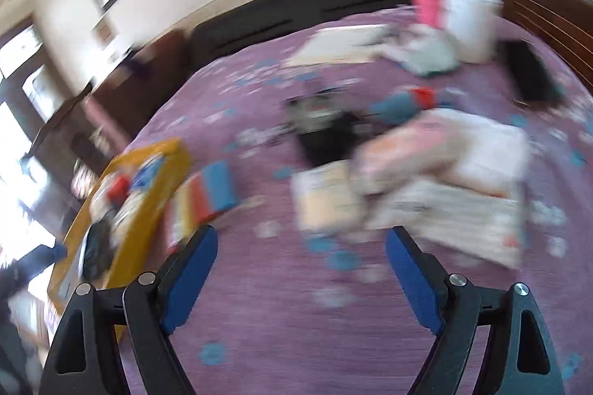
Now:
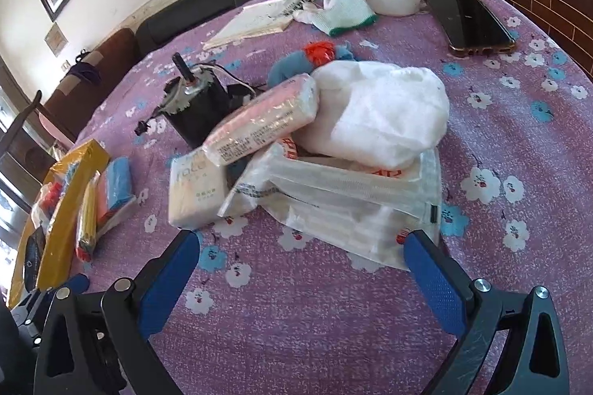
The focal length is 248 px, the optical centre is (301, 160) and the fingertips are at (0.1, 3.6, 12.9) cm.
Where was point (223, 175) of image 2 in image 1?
[364, 192]
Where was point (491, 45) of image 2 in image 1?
[546, 100]
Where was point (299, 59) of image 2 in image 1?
[408, 98]
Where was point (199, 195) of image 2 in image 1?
[338, 207]
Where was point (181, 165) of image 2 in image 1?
[309, 180]
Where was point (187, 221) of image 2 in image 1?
[327, 229]
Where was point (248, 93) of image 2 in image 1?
[358, 121]
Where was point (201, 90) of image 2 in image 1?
[333, 116]
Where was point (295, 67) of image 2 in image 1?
[406, 106]
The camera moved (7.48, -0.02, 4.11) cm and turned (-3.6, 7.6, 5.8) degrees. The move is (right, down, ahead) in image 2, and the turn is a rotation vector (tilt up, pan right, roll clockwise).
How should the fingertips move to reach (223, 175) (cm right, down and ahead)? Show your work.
Same point in image 1: (364, 192)
Lens distortion: small
With the camera's turn undone = (364, 192) rotated by (3.6, -7.6, -5.8) degrees = (332, 171)
Shift in x = 332 - 223 = 109 px
Pixels from centre = 332 - 301 = 31 px
Depth = (focal length * move right - pixels from centre * move ahead) / shift = (248 * 7.48 - 31 * 4.11) / 109 = (1855.04 - 127.41) / 109 = 1727.63 / 109 = 15.8 cm
Right of the camera ~ -5.2 cm
Down from the camera ~ 1.0 cm
Offset = (right, down, depth) - fingertips = (-5.2, 1.0, 15.8) - (0.1, 3.6, 12.9) = (-5.3, -2.6, 2.9) cm
Would the fingertips close on that exact spot? no
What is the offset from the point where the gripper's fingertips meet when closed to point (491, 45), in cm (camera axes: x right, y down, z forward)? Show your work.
Same point in image 1: (546, 100)
Lens distortion: too large to triangulate
Estimated depth ~ 16.6 cm
Right of the camera ~ 18.3 cm
Down from the camera ~ -11.0 cm
Offset = (right, down, depth) - fingertips = (18.3, -11.0, 16.6) - (0.1, 3.6, 12.9) = (18.2, -14.6, 3.7) cm
Would the fingertips close on that exact spot? no
